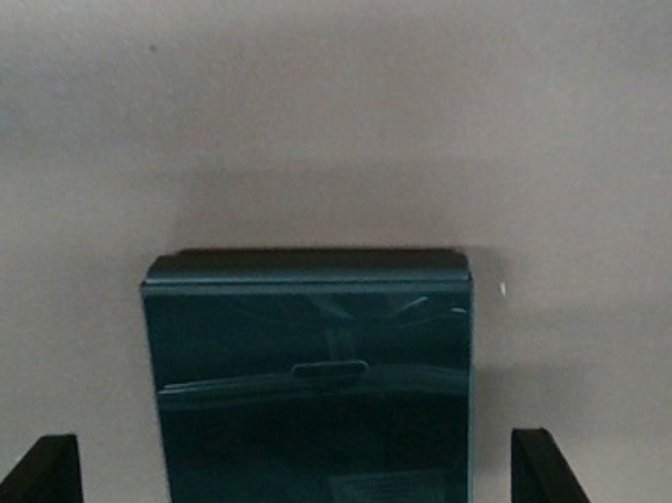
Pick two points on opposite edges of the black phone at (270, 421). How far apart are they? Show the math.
True size ≈ 6.8 cm
Edges: (159, 421), (470, 421)
Size in pixels = 470 − 159 = 311 px
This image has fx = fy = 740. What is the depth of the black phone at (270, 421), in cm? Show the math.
Distance = focal length × true size / size in pixels = 740 × 6.8 / 311 = 16.2 cm
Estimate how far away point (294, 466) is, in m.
0.16
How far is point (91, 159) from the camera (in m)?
0.17
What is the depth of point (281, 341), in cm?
15.5
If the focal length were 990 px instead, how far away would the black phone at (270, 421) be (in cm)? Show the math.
Distance = focal length × true size / size in pixels = 990 × 6.8 / 311 = 21.6 cm
